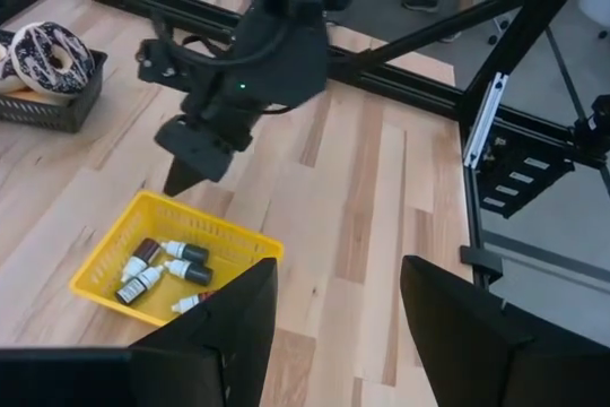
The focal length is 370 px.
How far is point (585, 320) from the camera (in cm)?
155.4
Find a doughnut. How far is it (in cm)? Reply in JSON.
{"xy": [53, 61], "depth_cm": 41.9}
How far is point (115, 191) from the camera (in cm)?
41.7
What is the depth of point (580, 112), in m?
2.587
